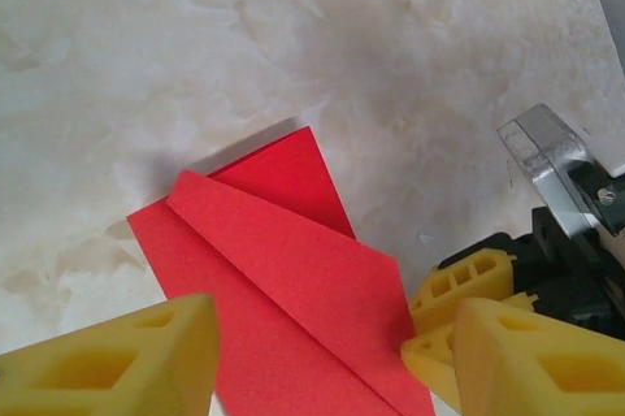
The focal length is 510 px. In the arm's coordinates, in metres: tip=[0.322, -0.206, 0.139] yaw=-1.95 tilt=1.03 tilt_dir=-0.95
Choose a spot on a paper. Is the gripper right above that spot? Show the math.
Paper: pixel (316, 323)
Spot straight below the gripper: (102, 317)
Error right in the image ≈ 0.087 m
Error up in the image ≈ -0.001 m
Image right, in the arm's axes = (cos(yaw), sin(yaw)) = (cos(-1.95), sin(-1.95)) = (-0.370, -0.929)
Image up, in the arm's axes = (-sin(yaw), cos(yaw)) = (0.929, -0.370)
Move = error right · image right + error up · image up = 0.087 · (-0.370, -0.929) + (-0.001) · (0.929, -0.370) = (-0.033, -0.080) m
New position = tip + move = (0.322, -0.206) + (-0.033, -0.080) = (0.289, -0.286) m
Length of the move = √((-0.033)² + (-0.080)²) = 0.087 m
Lined up (within 0.02 m)? 0.087 ≥ 0.02, so no
